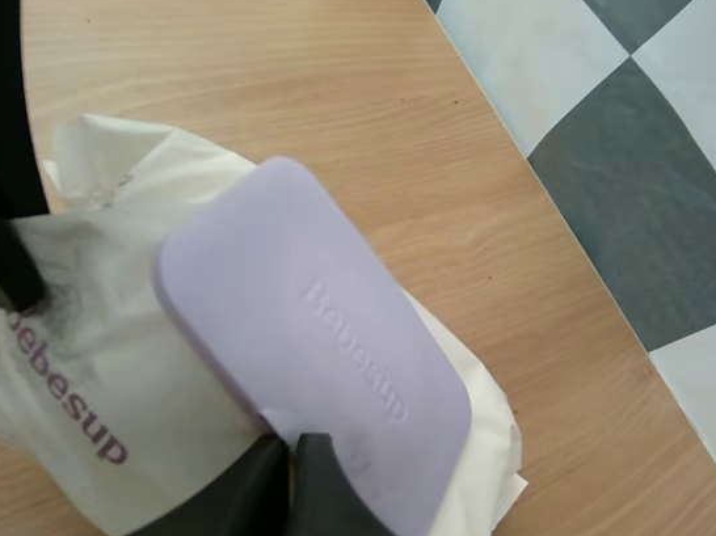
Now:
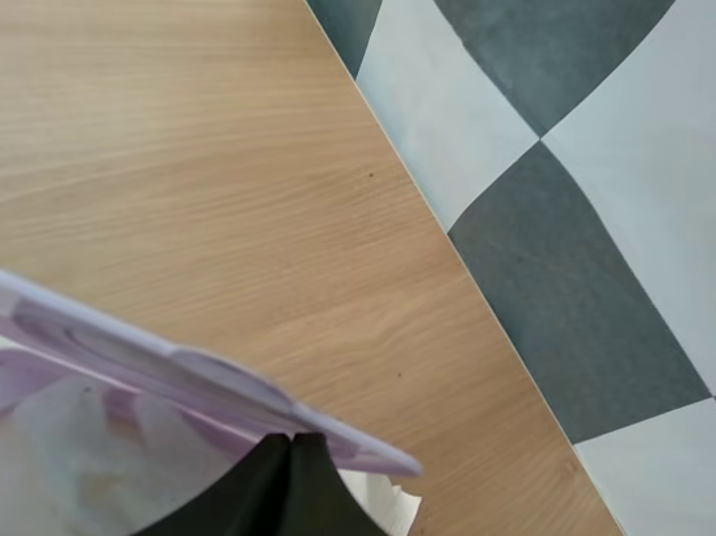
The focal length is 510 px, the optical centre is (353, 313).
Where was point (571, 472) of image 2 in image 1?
[647, 375]
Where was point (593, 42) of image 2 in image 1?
out of view
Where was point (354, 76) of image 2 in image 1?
[435, 12]
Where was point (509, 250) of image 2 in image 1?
[591, 169]
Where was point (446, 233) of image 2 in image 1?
[526, 159]
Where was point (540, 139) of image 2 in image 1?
[631, 56]
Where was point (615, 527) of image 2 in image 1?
[688, 426]
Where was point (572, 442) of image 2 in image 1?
[647, 349]
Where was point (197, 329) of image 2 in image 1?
hidden
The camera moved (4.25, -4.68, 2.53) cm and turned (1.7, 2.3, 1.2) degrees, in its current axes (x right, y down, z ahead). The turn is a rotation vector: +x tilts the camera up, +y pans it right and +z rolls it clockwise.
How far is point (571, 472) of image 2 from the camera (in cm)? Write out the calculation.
In image 1: (647, 375)
Lens distortion: small
Without the rotation = (647, 375) rotated by (-1.7, -2.3, -1.2) degrees = (623, 383)
Parallax in y = 383 - 472 = -89 px
Pixels from centre = 383 - 313 = 70 px
Depth = (focal length * move down - pixels from centre * move ahead) / parallax = (510 * (-4.68) - 70 * 2.53) / (-89) = (-2386.8 - 177.1) / (-89) = -2563.9 / (-89) = 28.8 cm
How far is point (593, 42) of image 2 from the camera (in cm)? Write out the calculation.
In image 1: out of view, so can't triangulate
Depth: about 23.4 cm
